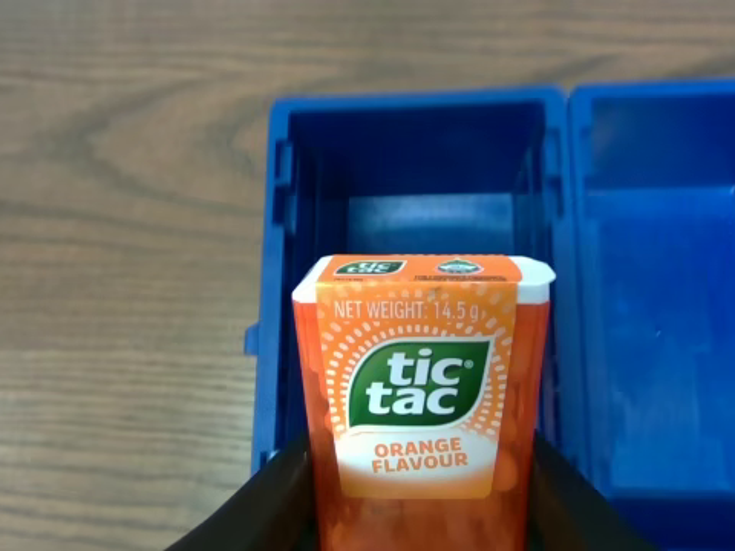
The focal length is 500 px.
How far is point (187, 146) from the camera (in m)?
0.27
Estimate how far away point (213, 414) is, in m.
0.24
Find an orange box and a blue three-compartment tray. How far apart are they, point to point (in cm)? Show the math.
Orange box: pixel (424, 326), depth ≈ 6.9 cm
Blue three-compartment tray: pixel (703, 196), depth ≈ 22.5 cm
Gap in the image plane ≈ 13.8 cm
Depth gap = 22.5 - 6.9 = 15.6 cm
Distance = √(gap in the image plane² + depth gap²) = √(13.8² + 15.6²) = 20.8 cm
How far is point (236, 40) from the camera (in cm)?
27.5
